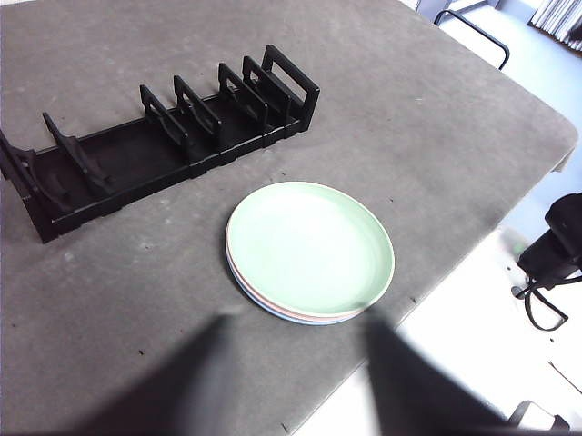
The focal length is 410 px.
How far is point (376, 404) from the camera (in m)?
0.094
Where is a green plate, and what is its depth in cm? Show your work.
Pixel: (310, 249)
Edges: (234, 211), (387, 287)
Size in the image = sqrt((387 - 234)**2 + (287 - 211)**2) = 171 px
True size ~ 20.7 cm
Distance = focal length * true size / size in the image = 410 * 20.7 / 171 = 49.6 cm
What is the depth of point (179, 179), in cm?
54.3
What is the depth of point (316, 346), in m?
0.457
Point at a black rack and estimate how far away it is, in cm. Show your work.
Pixel: (69, 183)
Edges: (16, 189), (297, 68)
Size in the image = sqrt((297 - 16)**2 + (189 - 68)**2) = 306 px
True size ~ 39.7 cm
Distance = focal length * true size / size in the image = 410 * 39.7 / 306 = 53.2 cm
